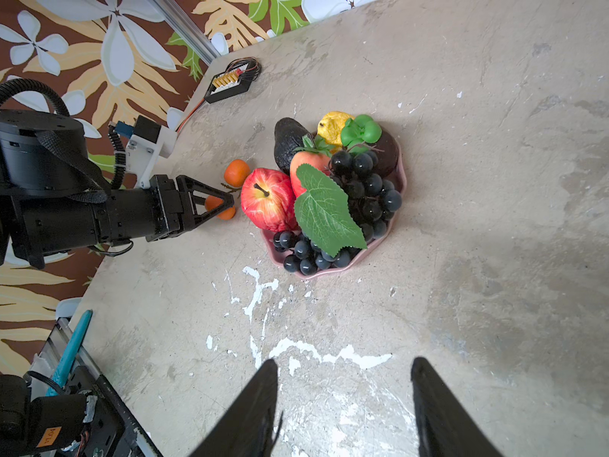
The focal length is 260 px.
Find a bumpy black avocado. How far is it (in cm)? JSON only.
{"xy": [290, 130], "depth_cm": 31.0}
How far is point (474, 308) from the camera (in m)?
0.214
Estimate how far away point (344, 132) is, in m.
0.260
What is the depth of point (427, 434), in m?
0.069
